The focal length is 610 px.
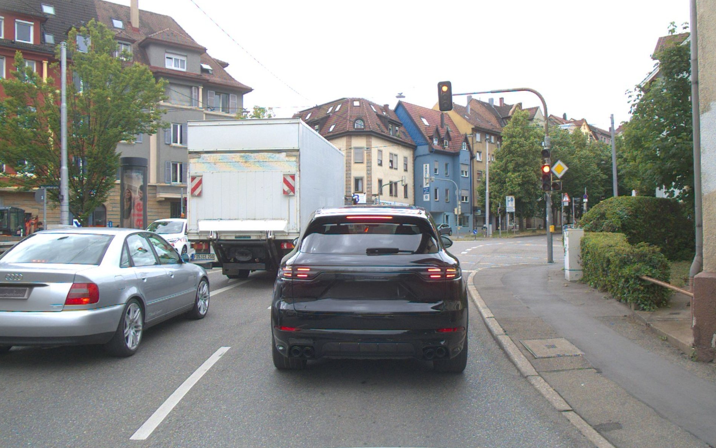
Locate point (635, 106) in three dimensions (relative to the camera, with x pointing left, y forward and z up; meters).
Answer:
(-7.46, 16.36, 2.99)

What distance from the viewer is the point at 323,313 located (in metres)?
5.67

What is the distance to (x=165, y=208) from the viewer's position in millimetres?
53418

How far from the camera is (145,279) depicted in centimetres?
720

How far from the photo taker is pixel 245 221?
1331 centimetres

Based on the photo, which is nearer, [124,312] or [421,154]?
[124,312]

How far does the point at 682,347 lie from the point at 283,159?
875 centimetres

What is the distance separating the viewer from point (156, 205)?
2084 inches

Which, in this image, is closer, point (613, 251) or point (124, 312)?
point (124, 312)

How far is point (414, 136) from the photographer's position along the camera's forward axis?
7917 cm

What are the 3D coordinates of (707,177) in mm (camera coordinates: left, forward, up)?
(-3579, 6240, 453)

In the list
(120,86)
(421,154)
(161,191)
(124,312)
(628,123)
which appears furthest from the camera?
(421,154)

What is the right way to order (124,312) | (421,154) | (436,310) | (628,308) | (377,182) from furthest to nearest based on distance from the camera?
(421,154)
(377,182)
(628,308)
(124,312)
(436,310)

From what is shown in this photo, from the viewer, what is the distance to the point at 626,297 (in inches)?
368

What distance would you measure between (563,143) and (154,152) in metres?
44.5

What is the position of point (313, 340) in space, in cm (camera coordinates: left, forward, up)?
(40, 555, -101)

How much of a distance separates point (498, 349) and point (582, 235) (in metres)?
6.46

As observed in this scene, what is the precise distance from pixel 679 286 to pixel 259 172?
28.4 feet

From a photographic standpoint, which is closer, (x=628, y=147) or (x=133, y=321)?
(x=133, y=321)

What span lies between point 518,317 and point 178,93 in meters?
50.2

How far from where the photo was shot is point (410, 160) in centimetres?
7822

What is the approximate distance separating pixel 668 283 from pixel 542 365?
3.45 meters

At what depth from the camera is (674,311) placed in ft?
26.6
